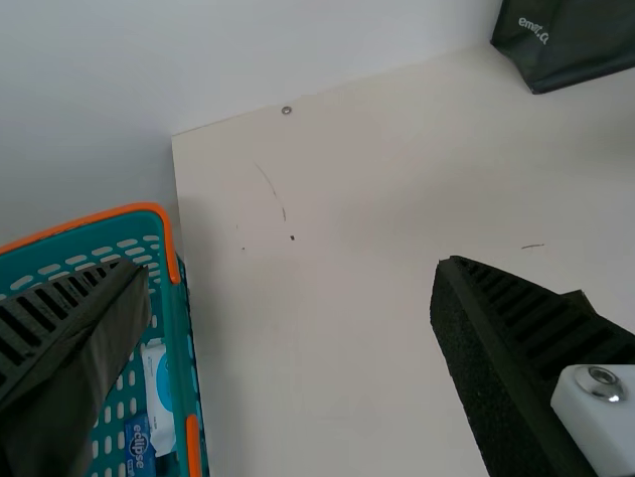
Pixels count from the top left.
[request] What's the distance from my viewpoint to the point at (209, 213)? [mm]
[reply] 484 millimetres
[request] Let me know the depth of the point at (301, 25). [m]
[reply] 0.476 metres
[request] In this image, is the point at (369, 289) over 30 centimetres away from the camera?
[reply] Yes
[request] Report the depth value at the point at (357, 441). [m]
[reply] 0.345 metres
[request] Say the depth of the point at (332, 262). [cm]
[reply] 43.1 centimetres
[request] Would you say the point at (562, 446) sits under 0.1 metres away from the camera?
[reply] Yes
